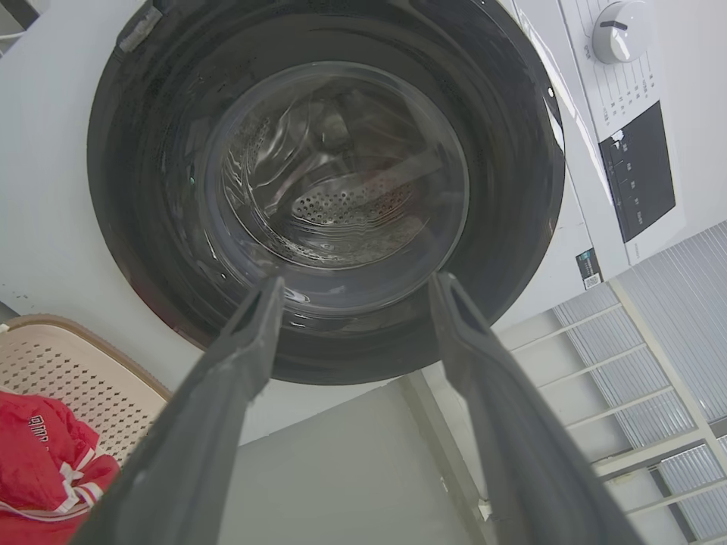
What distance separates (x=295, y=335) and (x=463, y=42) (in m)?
0.383

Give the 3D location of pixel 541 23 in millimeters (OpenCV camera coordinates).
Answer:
(169, -236, 341)

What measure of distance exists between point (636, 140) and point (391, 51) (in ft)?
1.010

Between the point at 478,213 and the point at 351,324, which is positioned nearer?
the point at 478,213

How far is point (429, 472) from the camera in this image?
155.2 centimetres

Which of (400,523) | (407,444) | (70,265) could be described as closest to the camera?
(70,265)

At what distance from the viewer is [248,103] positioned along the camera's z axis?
1.254 ft

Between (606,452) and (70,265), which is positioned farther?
(606,452)

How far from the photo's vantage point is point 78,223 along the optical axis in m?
0.429

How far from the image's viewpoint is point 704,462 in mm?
1626

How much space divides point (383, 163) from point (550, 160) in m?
0.183

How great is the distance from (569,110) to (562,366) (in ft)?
6.087

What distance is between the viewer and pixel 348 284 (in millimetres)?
535

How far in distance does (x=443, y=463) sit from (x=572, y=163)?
165.3 centimetres

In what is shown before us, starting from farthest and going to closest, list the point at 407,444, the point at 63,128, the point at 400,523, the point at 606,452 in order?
the point at 606,452 → the point at 407,444 → the point at 400,523 → the point at 63,128

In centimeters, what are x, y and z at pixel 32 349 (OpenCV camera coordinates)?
(-40.3, 9.4, 44.2)

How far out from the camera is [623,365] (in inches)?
72.56

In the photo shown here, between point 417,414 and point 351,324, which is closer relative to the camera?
point 351,324

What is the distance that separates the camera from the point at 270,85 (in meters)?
0.369

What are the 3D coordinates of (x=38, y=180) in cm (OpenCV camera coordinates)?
(-36.2, -10.2, 39.9)

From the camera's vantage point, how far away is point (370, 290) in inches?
20.62

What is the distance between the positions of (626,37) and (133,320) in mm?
668

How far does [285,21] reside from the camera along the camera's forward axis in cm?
31.4
